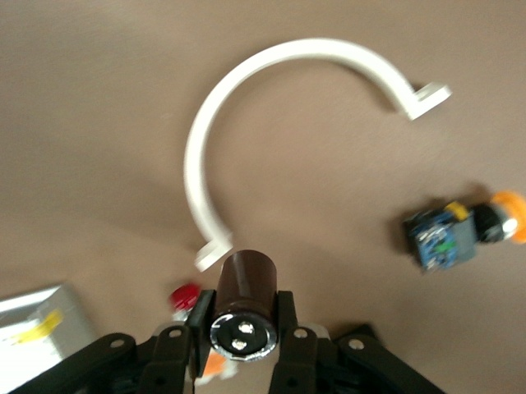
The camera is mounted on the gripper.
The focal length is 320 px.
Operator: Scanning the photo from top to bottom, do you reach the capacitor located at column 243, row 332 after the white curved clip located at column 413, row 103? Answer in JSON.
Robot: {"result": "yes"}
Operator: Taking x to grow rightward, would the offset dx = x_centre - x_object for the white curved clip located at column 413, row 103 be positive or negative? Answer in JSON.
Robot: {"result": "negative"}
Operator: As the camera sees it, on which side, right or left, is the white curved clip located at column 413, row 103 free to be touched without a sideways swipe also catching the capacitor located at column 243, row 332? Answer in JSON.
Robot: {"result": "right"}
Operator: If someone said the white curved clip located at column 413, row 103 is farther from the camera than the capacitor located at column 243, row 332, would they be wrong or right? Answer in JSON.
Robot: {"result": "right"}
